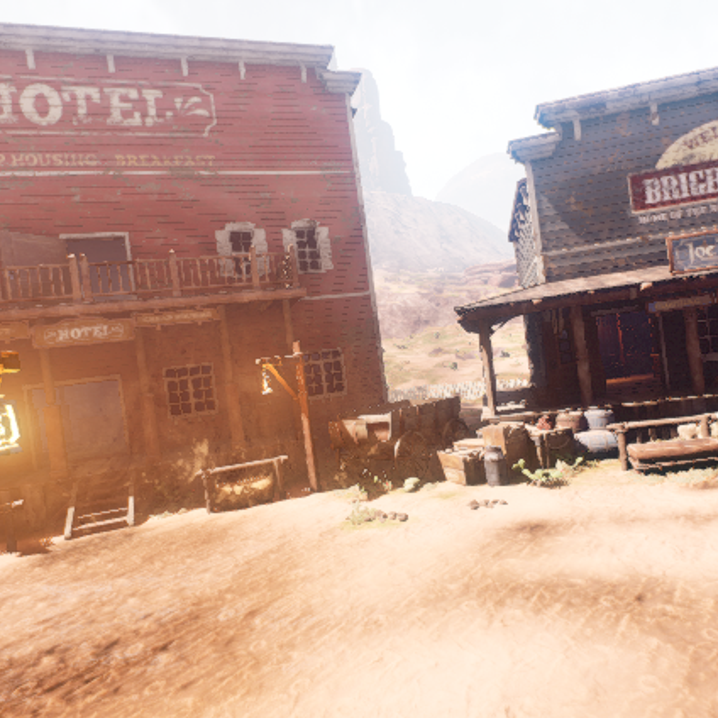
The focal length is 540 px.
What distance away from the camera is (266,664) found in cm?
506

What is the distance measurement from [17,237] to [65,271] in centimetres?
135

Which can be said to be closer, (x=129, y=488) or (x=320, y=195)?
(x=129, y=488)

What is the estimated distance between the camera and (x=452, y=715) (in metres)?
3.94

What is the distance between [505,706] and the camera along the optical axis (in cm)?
396

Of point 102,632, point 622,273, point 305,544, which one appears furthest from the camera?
point 622,273

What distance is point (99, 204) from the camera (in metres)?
15.8

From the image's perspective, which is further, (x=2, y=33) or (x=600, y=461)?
(x=2, y=33)

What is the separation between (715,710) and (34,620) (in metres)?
7.43

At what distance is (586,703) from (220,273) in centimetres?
1482

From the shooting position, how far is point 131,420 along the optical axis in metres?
15.7

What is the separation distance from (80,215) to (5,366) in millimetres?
13461

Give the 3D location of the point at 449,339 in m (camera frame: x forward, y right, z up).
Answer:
(49.46, 8.37, 1.74)

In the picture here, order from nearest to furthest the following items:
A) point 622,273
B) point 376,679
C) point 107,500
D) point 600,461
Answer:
point 376,679
point 600,461
point 107,500
point 622,273

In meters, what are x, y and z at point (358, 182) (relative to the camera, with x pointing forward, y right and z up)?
(17.92, 0.00, 5.78)

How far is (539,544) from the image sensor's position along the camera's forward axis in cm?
713

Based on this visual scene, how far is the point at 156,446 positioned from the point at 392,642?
378 inches

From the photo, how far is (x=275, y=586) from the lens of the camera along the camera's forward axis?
6954 millimetres

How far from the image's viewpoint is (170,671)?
520 cm

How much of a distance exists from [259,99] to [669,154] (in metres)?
12.0

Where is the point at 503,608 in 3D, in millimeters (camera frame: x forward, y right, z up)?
(5490, 1502, -2588)

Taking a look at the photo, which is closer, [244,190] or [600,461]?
[600,461]

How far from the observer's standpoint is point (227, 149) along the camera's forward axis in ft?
55.2
